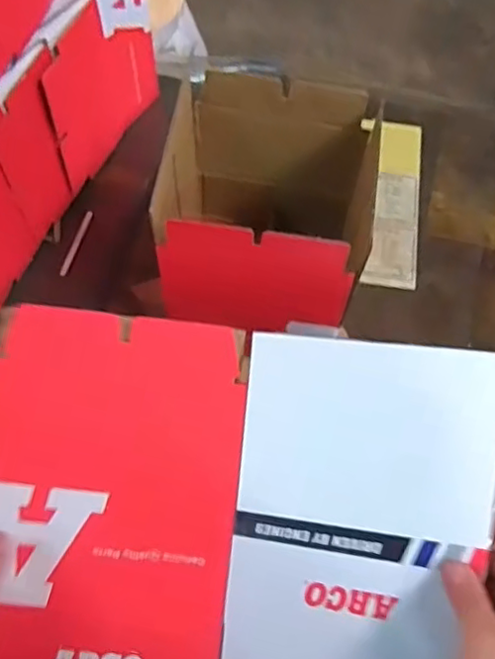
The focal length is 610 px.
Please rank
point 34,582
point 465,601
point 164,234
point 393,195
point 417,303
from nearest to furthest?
point 465,601
point 34,582
point 164,234
point 417,303
point 393,195

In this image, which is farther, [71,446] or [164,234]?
[164,234]

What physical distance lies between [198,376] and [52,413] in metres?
0.103

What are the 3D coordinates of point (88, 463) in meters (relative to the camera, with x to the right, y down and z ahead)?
(-0.111, 0.095, 0.416)

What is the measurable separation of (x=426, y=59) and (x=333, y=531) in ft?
6.306

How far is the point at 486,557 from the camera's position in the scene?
369 millimetres

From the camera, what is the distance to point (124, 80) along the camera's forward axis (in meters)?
0.793

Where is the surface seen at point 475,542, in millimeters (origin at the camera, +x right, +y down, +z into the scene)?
(145, 137, 370)

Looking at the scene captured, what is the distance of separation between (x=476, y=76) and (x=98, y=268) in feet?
5.267

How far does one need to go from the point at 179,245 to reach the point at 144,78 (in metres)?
0.384

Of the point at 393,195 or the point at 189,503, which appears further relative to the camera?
the point at 393,195

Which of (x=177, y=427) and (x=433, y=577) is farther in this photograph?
(x=177, y=427)

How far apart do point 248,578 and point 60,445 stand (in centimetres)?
16.1

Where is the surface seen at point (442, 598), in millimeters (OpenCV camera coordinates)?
(126, 174, 368)

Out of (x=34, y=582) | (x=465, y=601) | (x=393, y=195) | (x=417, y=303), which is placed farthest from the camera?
(x=393, y=195)

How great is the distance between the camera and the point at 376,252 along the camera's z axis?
76.6 centimetres

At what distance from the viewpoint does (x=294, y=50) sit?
1.991 m

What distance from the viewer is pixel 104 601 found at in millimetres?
406

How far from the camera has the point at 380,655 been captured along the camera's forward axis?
14.80 inches

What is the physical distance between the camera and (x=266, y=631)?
399mm

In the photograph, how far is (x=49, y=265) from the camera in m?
0.732

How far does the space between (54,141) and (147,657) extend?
0.539m

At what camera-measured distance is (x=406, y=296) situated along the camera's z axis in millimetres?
744
